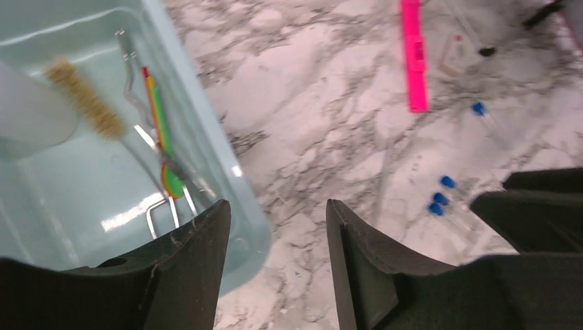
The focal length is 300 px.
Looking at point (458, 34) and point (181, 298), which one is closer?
point (181, 298)

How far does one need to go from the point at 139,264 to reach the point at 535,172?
0.773ft

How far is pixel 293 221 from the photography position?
361 millimetres

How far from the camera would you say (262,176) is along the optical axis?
35.6 cm

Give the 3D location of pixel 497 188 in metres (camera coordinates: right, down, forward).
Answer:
(0.296, 0.029, 0.430)

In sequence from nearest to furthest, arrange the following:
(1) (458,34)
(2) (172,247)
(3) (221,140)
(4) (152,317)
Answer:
(4) (152,317), (2) (172,247), (3) (221,140), (1) (458,34)

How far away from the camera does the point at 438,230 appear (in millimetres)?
404

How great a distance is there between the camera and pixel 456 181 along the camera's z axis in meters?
0.416

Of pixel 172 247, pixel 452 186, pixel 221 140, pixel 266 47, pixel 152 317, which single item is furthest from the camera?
pixel 452 186

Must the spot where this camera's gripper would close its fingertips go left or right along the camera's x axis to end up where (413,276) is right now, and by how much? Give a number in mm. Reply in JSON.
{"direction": "right", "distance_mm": 26}

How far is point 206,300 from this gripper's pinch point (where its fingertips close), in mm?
57

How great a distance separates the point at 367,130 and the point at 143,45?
0.285 meters

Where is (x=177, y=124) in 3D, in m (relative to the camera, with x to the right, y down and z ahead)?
(-0.132, -0.049, 0.334)

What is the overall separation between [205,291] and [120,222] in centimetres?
26.3

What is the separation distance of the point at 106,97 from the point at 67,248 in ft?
0.536

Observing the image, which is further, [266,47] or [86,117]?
[266,47]

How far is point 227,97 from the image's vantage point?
0.353 meters

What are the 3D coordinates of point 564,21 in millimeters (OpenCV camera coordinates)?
(433, -235, 474)

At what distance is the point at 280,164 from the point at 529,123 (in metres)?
0.393

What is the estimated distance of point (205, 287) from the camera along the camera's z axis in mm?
103

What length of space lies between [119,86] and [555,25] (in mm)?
645

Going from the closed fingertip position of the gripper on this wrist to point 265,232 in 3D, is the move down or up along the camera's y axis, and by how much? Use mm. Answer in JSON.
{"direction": "down", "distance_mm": 26}

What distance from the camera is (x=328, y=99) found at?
1.251ft

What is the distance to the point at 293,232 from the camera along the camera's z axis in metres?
0.360

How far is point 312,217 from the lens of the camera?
36.6 cm

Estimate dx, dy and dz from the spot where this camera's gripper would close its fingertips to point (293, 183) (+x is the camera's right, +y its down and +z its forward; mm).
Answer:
(7, -1, 215)

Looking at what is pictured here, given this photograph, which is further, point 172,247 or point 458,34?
point 458,34
